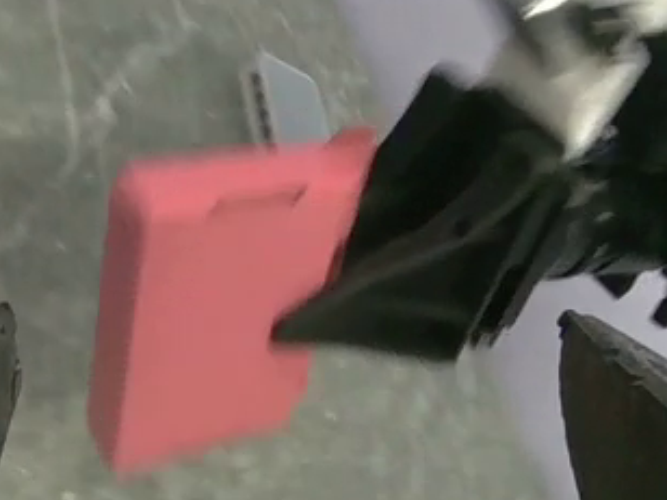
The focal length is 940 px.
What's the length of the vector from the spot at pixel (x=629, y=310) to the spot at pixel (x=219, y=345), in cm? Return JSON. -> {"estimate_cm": 56.1}
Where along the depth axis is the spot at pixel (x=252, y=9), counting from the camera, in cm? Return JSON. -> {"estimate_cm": 75.2}
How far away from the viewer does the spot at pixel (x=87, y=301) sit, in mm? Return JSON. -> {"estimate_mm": 490}
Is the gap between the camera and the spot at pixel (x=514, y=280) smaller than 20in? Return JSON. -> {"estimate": true}
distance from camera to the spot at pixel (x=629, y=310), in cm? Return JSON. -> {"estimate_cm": 81.4}
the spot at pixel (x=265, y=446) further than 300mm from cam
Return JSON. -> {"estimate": true}
